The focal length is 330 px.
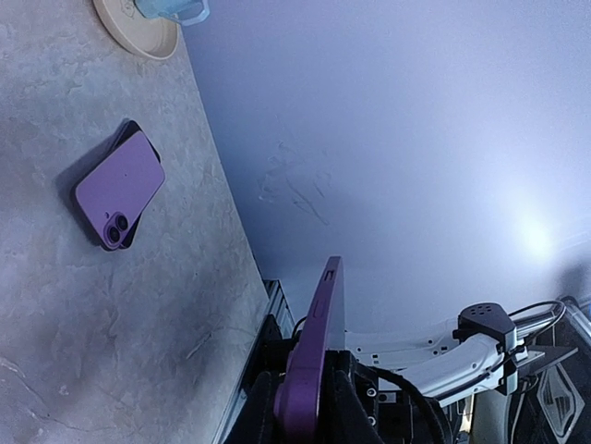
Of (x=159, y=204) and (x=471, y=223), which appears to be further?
(x=471, y=223)

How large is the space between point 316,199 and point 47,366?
22.32 inches

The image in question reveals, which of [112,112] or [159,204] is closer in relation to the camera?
[112,112]

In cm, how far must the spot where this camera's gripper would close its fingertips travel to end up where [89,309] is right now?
23.1

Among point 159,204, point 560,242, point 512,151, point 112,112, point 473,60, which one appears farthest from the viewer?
point 560,242

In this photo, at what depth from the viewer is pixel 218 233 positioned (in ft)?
1.696

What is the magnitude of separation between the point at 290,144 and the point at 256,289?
0.293 metres

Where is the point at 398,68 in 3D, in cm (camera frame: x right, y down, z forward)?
(19.5, -29.2, 55.6)

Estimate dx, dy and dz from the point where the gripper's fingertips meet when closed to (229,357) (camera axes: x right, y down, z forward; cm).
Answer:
(-10.1, 15.0, 35.8)

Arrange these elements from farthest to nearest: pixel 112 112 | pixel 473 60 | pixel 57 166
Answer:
1. pixel 473 60
2. pixel 112 112
3. pixel 57 166

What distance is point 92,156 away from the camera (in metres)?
0.277

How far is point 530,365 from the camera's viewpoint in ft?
2.021

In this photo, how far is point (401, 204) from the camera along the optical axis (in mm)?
649

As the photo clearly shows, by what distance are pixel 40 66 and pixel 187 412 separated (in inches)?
15.56

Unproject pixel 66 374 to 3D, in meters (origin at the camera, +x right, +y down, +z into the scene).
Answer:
(-0.180, 0.119, 0.192)

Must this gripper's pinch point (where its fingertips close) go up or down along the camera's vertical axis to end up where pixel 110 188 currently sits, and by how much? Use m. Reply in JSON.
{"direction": "up", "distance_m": 0.083}

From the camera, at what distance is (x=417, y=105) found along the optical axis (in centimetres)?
57.5

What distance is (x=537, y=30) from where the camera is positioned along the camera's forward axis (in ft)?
1.525

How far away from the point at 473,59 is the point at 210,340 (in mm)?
676

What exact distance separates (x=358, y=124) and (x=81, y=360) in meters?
0.580

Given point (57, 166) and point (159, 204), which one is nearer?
point (57, 166)

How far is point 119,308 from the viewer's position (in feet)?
0.896

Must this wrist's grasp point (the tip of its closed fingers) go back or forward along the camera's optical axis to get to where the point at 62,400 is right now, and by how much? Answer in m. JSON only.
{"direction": "forward", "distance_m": 0.084}

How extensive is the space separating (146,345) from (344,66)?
0.562 metres

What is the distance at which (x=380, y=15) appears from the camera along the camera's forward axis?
0.524 m

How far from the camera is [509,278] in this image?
2.191ft

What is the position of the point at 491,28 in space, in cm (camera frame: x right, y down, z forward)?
(39.0, -38.7, 48.9)
